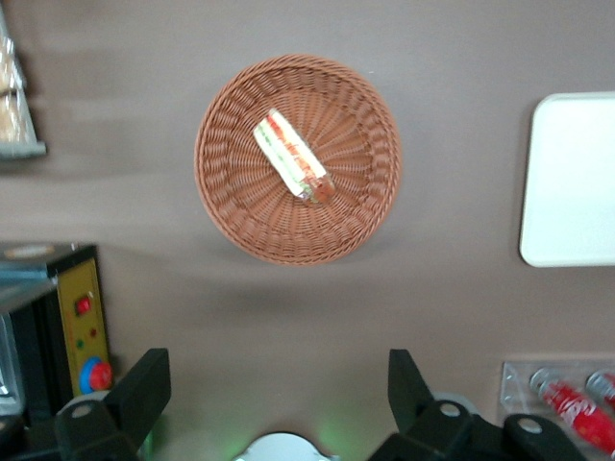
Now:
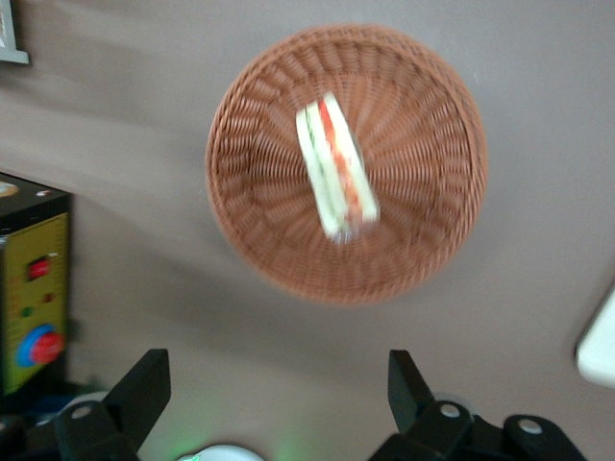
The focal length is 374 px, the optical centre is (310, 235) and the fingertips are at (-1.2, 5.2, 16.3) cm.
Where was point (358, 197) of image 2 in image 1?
[309, 165]
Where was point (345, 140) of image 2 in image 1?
[291, 134]
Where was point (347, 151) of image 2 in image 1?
[294, 140]
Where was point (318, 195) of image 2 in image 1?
[283, 175]
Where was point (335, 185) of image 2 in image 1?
[292, 163]
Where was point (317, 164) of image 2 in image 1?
[276, 155]
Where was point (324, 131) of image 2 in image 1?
[274, 132]
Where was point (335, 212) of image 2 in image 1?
[297, 181]
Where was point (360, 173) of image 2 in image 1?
[308, 152]
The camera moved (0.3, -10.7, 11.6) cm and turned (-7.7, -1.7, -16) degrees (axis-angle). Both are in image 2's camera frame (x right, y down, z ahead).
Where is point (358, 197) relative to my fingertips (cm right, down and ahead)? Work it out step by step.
Match in image 1: (309, 165)
Lens distortion: small
Without the rotation = (309, 165) rotated by (7.7, 1.7, 16) degrees = (347, 116)
Shift in y = 116 - 197 = -81 px
Pixels from centre = 116 - 235 = -119 px
Depth = (focal length * move down - pixels from centre * move ahead) / shift = (374 * (-10.7) - (-119) * 11.6) / (-81) = (-4001.8 - (-1380.4)) / (-81) = -2621.4 / (-81) = 32.4 cm
Right of the camera = (x - centre x) * depth / focal length = (358 - 310) * 32.4 / 374 = 4.2 cm
Down from the camera = (y - centre y) * depth / focal length = (197 - 235) * 32.4 / 374 = -3.3 cm
Offset = (right, down, depth) - fingertips = (4.2, -3.3, 32.4) - (-1.2, 5.2, 16.3) = (5.4, -8.5, 16.1) cm
Between the fingers? no
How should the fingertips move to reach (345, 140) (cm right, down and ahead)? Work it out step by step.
Match in image 1: (291, 134)
Lens distortion: small
Without the rotation = (291, 134) rotated by (7.7, 1.7, 16) degrees = (338, 78)
Shift in y = 78 - 140 = -62 px
Pixels from centre = 78 - 235 = -157 px
Depth = (focal length * move down - pixels from centre * move ahead) / shift = (374 * (-10.7) - (-157) * 11.6) / (-62) = (-4001.8 - (-1821.2)) / (-62) = -2180.6 / (-62) = 35.2 cm
Right of the camera = (x - centre x) * depth / focal length = (345 - 310) * 35.2 / 374 = 3.3 cm
Down from the camera = (y - centre y) * depth / focal length = (140 - 235) * 35.2 / 374 = -8.9 cm
Offset = (right, down, depth) - fingertips = (3.3, -8.9, 35.2) - (-1.2, 5.2, 16.3) = (4.5, -14.1, 18.9) cm
Between the fingers? no
